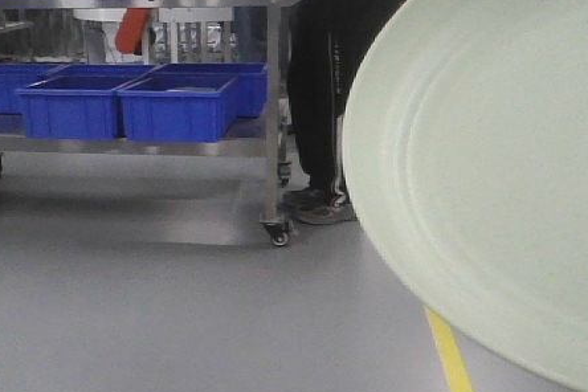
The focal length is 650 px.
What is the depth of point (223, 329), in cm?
188.6
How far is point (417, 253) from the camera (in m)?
0.246
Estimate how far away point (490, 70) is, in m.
0.284
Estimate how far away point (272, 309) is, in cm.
195.5
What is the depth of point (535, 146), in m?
0.256
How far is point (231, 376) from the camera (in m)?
1.664
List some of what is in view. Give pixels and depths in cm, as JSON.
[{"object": "pale green round plate", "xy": [493, 127], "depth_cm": 26.9}]
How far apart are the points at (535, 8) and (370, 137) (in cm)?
10.2
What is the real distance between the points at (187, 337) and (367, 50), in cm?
162.3
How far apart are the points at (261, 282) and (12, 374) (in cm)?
84.8
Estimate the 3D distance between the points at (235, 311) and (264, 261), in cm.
35.3
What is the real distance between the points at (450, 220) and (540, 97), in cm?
6.7
